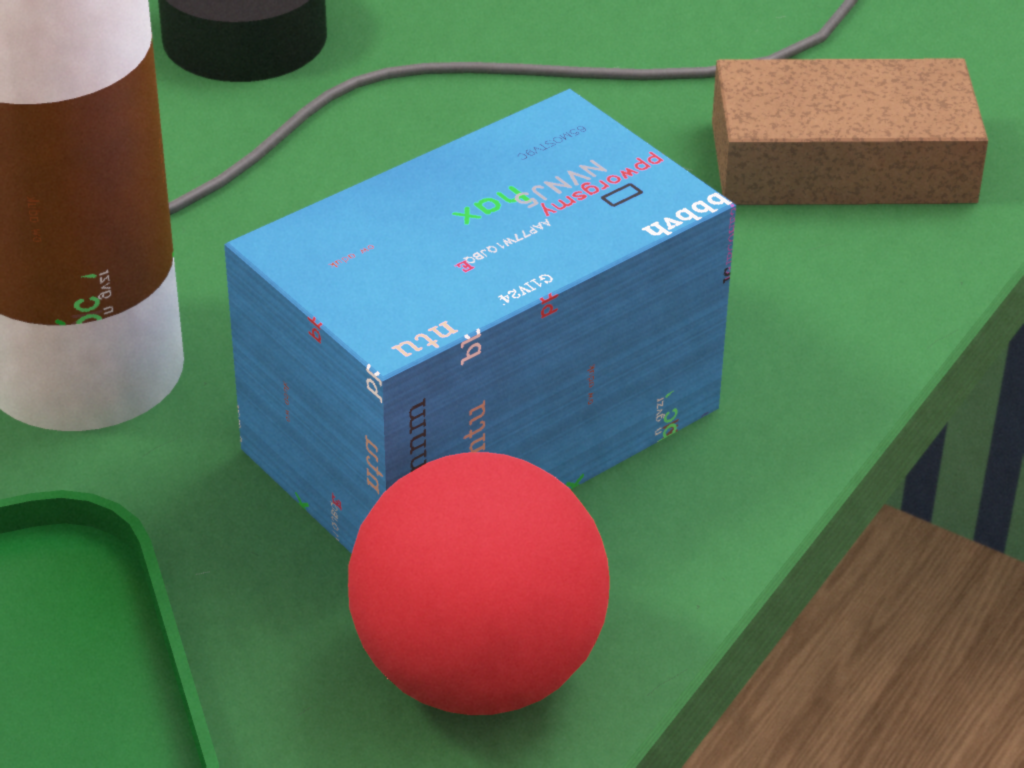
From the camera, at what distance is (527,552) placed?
607mm

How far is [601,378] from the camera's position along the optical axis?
27.22 inches

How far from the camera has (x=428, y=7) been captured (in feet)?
2.966

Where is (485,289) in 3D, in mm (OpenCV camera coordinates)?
(-7, -25, 658)

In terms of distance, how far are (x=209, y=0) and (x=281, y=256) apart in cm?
22.0

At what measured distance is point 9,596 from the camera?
2.209ft

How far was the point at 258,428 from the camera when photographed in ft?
2.316

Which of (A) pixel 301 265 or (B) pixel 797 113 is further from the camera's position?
(B) pixel 797 113

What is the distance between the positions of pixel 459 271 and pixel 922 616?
0.971m

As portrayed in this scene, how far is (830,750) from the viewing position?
149.4 centimetres

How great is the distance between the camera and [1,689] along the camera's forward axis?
64.8cm

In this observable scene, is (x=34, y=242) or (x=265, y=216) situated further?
(x=265, y=216)

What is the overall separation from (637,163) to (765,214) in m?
0.119

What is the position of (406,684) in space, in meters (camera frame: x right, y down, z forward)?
(-0.026, 0.075, 0.622)

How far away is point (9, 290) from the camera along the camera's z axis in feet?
2.288

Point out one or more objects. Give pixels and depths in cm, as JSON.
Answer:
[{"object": "ball", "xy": [478, 584], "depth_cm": 60.3}]

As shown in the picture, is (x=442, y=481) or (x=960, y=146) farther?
(x=960, y=146)
